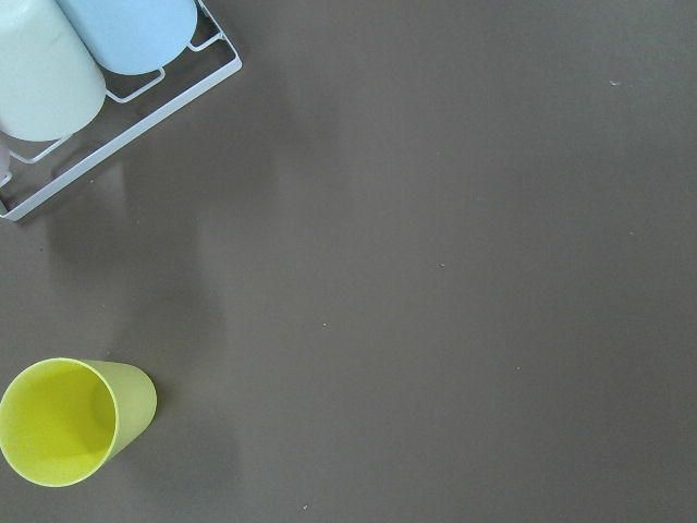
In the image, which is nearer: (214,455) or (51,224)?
(214,455)

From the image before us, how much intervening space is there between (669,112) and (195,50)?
0.378m

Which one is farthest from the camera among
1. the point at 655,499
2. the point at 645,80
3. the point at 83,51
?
the point at 645,80

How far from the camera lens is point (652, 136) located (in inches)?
15.55

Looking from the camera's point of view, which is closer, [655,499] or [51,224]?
[655,499]

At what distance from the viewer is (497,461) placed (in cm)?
37.2

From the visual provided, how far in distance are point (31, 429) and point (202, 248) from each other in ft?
0.544

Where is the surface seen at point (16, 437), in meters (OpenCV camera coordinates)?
(-0.205, 0.107, 0.311)

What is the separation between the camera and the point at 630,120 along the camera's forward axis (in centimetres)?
39.7

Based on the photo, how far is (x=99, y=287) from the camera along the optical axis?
39.8cm

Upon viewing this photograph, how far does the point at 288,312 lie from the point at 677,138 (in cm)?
33.2

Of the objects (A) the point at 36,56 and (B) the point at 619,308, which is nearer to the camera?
(A) the point at 36,56

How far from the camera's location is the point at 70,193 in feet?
1.341

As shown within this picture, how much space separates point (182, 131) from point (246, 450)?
256 mm

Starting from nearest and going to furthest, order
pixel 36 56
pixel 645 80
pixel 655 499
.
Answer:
pixel 36 56 → pixel 655 499 → pixel 645 80

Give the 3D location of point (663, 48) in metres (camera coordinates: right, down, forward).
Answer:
(0.252, -0.173, 0.403)

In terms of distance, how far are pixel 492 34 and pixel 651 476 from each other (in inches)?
14.12

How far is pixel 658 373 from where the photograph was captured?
374 mm

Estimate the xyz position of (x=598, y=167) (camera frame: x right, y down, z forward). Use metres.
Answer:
(0.194, -0.076, 0.394)

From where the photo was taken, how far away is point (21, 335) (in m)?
0.397

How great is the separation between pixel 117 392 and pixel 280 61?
279mm

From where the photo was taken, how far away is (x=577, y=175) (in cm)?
39.4

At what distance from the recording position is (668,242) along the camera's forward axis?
0.385 metres
